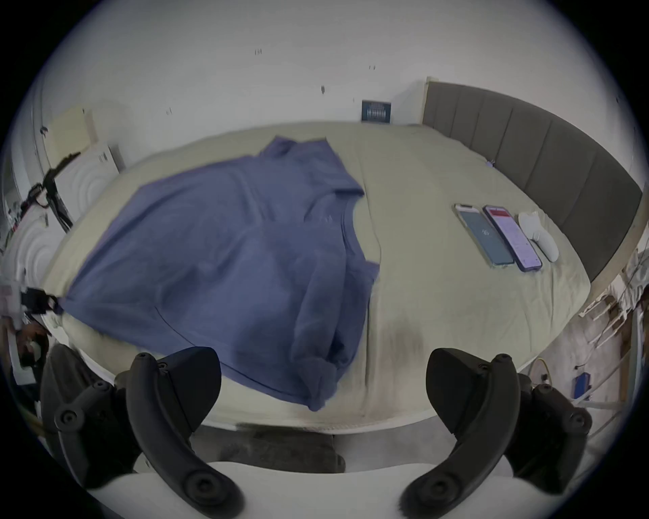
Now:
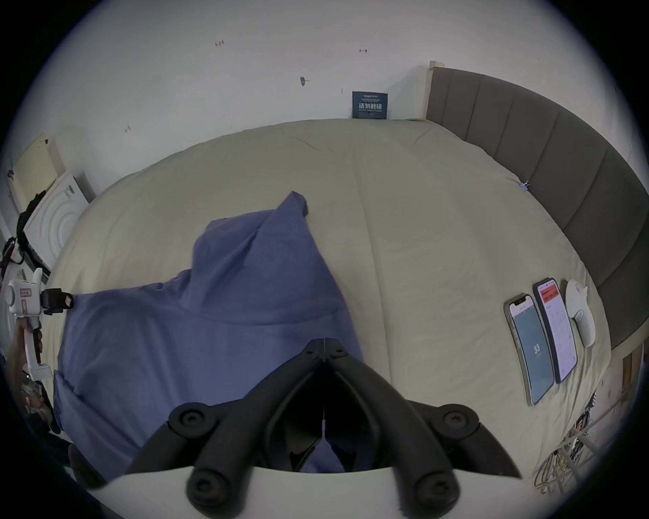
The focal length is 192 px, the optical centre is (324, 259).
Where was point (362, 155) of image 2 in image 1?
[362, 139]
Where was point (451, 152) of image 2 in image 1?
[431, 141]
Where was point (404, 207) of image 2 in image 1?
[384, 160]
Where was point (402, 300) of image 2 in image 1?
[376, 188]
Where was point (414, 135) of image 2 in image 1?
[405, 132]
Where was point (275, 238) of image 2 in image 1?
[307, 158]
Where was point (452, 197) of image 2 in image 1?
[420, 159]
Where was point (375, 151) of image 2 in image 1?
[371, 138]
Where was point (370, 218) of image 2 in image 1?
[362, 162]
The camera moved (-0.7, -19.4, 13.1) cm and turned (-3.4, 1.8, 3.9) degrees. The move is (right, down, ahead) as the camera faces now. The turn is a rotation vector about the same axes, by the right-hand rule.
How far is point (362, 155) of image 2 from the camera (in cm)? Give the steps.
Match in image 1: (362, 139)
Lens distortion: too large to triangulate
Depth ~ 37.9 cm
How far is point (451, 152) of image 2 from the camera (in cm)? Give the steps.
Match in image 1: (431, 141)
Lens distortion: too large to triangulate
Depth ~ 40.5 cm
